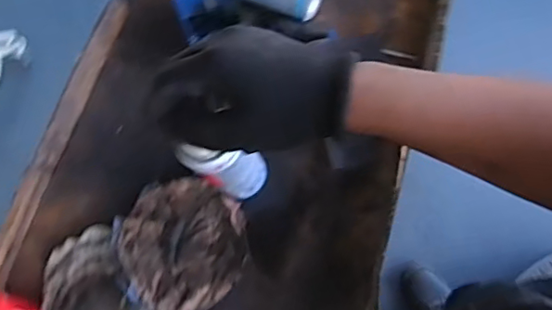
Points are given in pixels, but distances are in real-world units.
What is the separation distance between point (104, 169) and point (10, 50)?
1.011 meters

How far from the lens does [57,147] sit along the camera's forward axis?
2.454 ft

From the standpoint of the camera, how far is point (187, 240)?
0.712 meters

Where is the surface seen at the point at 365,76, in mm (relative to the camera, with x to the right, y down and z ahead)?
(61, -53, 359)

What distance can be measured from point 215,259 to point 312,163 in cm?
16.7

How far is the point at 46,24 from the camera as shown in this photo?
1.605m

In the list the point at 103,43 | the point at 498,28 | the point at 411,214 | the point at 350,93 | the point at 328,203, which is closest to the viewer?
the point at 350,93

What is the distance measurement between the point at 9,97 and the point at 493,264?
1.361 m

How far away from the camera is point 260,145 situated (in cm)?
37.8

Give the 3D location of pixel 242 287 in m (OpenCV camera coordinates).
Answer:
(-0.037, 0.157, 0.698)

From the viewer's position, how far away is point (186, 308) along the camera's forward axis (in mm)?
699

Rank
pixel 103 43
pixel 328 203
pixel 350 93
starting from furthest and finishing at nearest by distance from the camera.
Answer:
pixel 103 43
pixel 328 203
pixel 350 93

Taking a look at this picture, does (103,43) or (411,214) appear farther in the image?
(411,214)

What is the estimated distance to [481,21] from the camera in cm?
194.0

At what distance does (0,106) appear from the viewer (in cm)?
159.1

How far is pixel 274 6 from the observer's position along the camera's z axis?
29.48 inches

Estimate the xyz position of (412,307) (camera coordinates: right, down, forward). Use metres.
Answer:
(0.331, 0.359, 1.349)

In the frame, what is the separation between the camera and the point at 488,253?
129.3 cm

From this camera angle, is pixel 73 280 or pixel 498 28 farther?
pixel 498 28

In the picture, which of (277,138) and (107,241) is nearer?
(277,138)

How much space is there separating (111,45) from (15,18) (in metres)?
0.958

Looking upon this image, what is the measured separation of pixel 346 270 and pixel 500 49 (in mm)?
1514

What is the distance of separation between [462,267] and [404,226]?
0.164 metres
